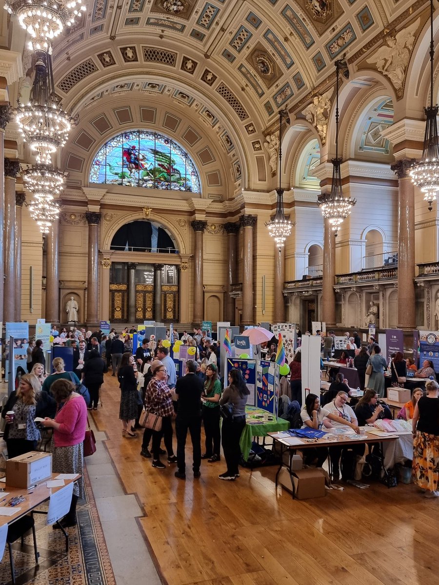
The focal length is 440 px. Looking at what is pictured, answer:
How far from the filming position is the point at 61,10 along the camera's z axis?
6176 mm

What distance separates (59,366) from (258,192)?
1892 centimetres

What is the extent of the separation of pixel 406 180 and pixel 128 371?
11292 millimetres

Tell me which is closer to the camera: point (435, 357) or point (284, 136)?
point (435, 357)

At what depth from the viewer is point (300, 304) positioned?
71.6ft

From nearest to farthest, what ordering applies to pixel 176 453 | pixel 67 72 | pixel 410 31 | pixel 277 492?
pixel 277 492 → pixel 176 453 → pixel 410 31 → pixel 67 72

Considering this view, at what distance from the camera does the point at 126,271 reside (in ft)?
82.2

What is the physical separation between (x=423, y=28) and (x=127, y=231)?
57.3ft

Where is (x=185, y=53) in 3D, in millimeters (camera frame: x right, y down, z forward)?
(-1658, -11534, 21141)

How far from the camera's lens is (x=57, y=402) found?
4.25 metres

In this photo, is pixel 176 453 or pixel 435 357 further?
pixel 435 357

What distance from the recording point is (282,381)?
7.99 meters

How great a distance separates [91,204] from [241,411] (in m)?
20.2

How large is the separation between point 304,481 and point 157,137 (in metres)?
24.3

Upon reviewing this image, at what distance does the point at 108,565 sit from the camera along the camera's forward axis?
3.62 metres

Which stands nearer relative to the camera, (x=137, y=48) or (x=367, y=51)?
(x=367, y=51)

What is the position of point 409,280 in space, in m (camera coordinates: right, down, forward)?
(5.95, -0.38, 13.77)

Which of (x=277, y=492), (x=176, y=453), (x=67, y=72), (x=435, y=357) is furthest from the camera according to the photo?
(x=67, y=72)

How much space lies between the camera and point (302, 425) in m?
6.45

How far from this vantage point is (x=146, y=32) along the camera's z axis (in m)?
20.0

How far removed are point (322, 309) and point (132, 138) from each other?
49.5 feet

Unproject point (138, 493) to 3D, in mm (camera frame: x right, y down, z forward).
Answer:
(-960, 2373, 5184)

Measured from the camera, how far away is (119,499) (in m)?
4.97
